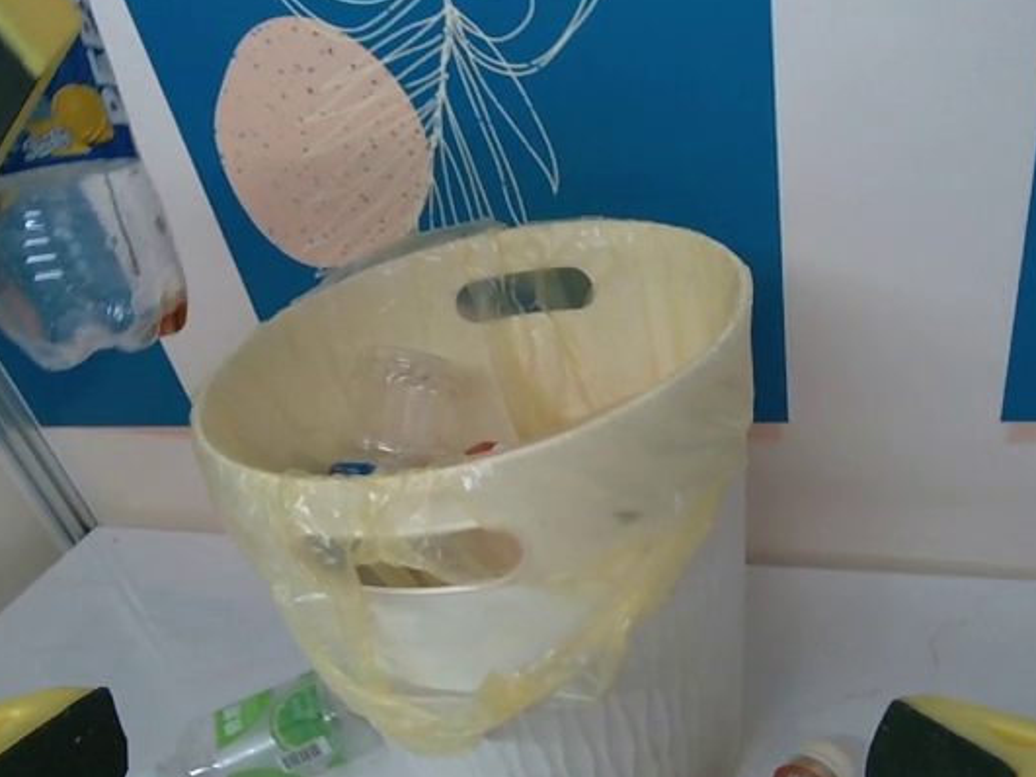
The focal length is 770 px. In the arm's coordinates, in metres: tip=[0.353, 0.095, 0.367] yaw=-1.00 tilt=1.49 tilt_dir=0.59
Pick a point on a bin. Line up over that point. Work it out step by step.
Bin: pixel (644, 494)
Spot straight below the gripper: below the picture
Gap right in the picture ≈ 0.035 m
Gap up in the picture ≈ 0.169 m
Picture right, in the arm's axes = (cos(yaw), sin(yaw)) = (cos(-1.00), sin(-1.00)) = (0.540, -0.841)
Picture up, in the arm's axes = (-sin(yaw), cos(yaw)) = (0.841, 0.540)
Move = gap right × picture right + gap up × picture up = 0.035 × (0.540, -0.841) + 0.169 × (0.841, 0.540) = (0.161, 0.062) m
Target = tip + move = (0.353, 0.095) + (0.161, 0.062) = (0.514, 0.157) m
Length of the move = √(0.161² + 0.062²) = 0.173 m
Lined up already (within 0.02 m)? 0.173 ≥ 0.02, so no
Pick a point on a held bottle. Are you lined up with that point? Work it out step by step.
Held bottle: pixel (69, 229)
Spot straight below the gripper: below the picture
Gap right in the picture ≈ -0.128 m
Gap up in the picture ≈ 0.180 m
Picture right, in the arm's axes = (cos(yaw), sin(yaw)) = (cos(-1.00), sin(-1.00)) = (0.540, -0.841)
Picture up, in the arm's axes = (-sin(yaw), cos(yaw)) = (0.841, 0.540)
Move = gap right × picture right + gap up × picture up = -0.128 × (0.540, -0.841) + 0.180 × (0.841, 0.540) = (0.082, 0.205) m
Target = tip + move = (0.353, 0.095) + (0.082, 0.205) = (0.435, 0.300) m
Length of the move = √(0.082² + 0.205²) = 0.221 m
Lined up (within 0.02 m)? 0.221 ≥ 0.02, so no
